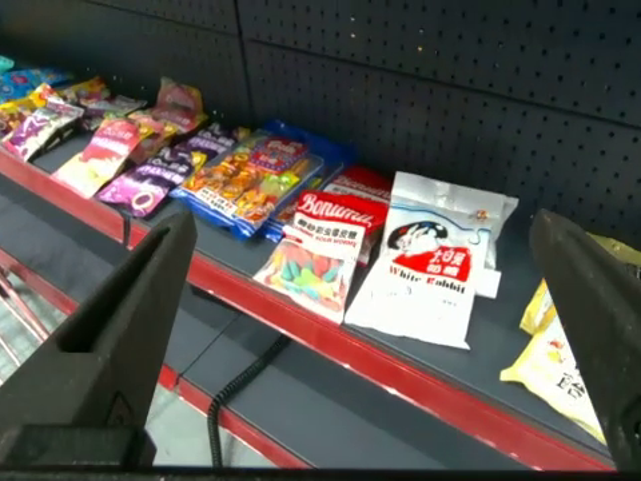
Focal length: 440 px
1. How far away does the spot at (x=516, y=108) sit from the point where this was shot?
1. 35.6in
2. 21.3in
2
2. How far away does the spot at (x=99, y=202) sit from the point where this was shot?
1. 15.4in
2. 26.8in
2
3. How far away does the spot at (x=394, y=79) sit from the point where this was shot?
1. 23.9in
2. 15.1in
1
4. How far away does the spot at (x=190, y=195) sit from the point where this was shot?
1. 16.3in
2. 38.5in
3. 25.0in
3
